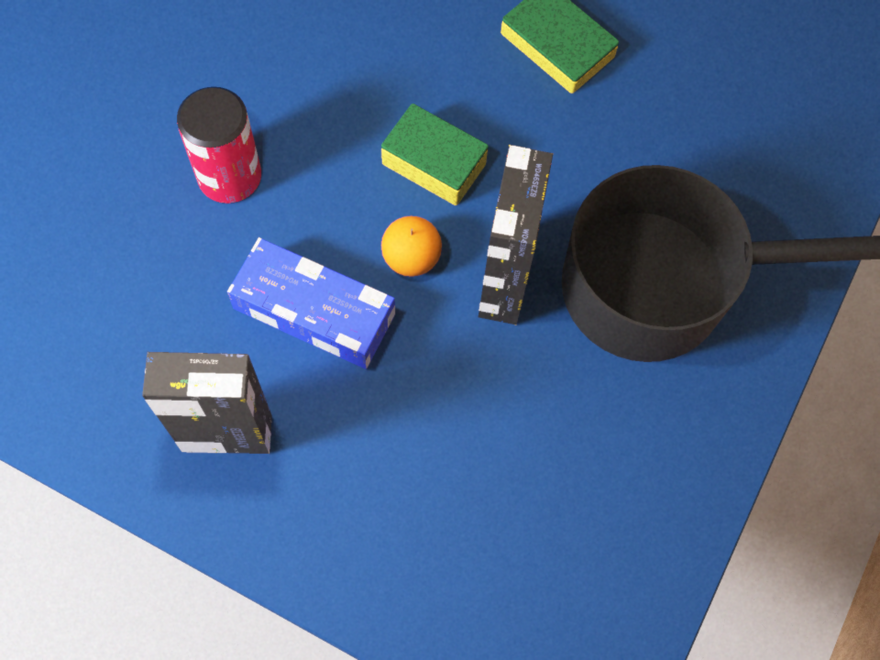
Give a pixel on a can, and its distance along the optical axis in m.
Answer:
[220,144], 1.082 m

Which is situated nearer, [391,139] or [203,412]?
[203,412]

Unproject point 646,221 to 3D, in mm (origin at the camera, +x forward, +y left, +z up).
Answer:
(1193, -213, 112)

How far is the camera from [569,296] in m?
1.132

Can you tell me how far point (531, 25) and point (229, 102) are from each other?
1.153 ft

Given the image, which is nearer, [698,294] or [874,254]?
[874,254]

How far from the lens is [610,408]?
112.4 cm

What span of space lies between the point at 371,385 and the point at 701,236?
369mm

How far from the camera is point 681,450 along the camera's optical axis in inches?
43.73

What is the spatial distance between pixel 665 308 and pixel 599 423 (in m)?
0.139

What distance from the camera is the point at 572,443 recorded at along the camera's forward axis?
1111mm

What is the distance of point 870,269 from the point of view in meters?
1.906

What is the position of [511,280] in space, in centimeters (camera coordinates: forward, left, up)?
(105.3, -6.5, 4.5)

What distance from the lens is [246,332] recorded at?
1.142 meters

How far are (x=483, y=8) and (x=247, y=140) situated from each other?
1.116 ft

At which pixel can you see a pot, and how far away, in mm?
(669,261), 1177 mm

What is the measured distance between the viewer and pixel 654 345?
1.093m

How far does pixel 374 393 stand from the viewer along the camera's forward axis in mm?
1123

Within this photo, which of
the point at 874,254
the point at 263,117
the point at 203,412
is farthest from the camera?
the point at 263,117
